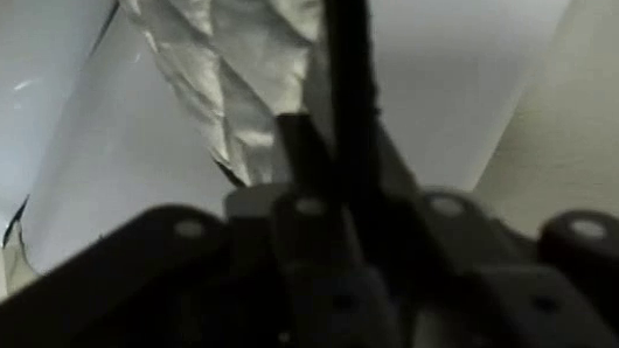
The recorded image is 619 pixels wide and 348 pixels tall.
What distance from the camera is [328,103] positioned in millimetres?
150

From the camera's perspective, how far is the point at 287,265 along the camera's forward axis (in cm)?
11.0

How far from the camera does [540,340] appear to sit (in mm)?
99

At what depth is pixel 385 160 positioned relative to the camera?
149 mm

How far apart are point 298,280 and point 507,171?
27.8 centimetres

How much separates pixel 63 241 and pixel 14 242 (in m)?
0.026

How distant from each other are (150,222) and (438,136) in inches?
9.23

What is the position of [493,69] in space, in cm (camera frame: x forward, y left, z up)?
(33.7, -6.8, 4.0)

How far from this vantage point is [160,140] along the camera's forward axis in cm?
33.9

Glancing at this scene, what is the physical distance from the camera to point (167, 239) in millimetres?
116

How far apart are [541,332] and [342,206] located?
0.141ft

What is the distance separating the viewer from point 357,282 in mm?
105

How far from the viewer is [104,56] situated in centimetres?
34.2

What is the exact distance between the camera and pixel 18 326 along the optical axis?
0.097m

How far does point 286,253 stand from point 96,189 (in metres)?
0.242

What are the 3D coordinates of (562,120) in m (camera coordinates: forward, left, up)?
(0.364, -0.099, 0.022)

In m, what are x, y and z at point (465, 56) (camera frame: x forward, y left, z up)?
(0.335, -0.058, 0.045)
